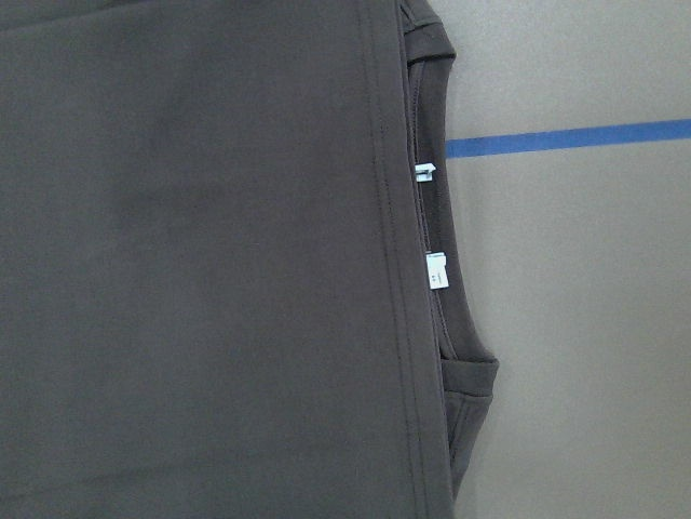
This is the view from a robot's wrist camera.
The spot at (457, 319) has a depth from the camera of 27 centimetres.
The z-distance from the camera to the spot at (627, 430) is 27 centimetres.
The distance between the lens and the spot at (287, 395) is 28 centimetres.
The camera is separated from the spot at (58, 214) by 29 centimetres.
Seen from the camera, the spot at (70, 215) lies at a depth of 29 centimetres.
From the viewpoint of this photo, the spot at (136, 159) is 29 centimetres away.
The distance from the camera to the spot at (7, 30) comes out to 30 centimetres.
